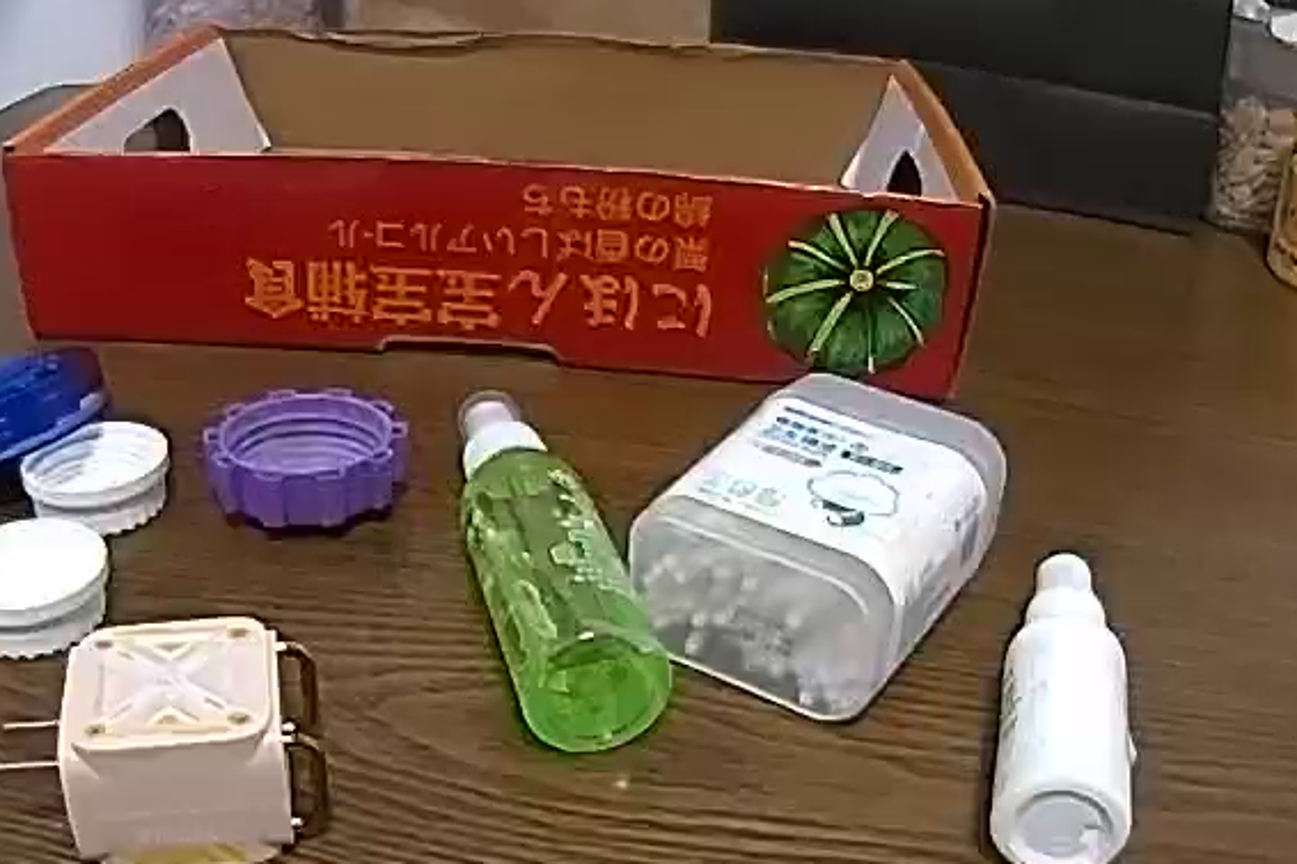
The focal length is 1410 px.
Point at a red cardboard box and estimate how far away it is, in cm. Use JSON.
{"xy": [496, 276], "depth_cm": 44.4}
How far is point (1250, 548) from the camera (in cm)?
37.9
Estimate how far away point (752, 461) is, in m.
0.32
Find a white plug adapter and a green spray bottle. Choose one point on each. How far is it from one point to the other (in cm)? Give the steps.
White plug adapter: at (175, 750), depth ≈ 24.9 cm
Green spray bottle: at (557, 574), depth ≈ 30.3 cm
Gap across the image ≈ 7.8 cm
Depth gap = 30.3 - 24.9 = 5.4 cm
Distance = √(gap across the image² + depth gap²) = √(7.8² + 5.4²) = 9.5 cm
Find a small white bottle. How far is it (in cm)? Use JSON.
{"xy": [1062, 716], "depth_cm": 26.9}
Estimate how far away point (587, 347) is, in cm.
45.5
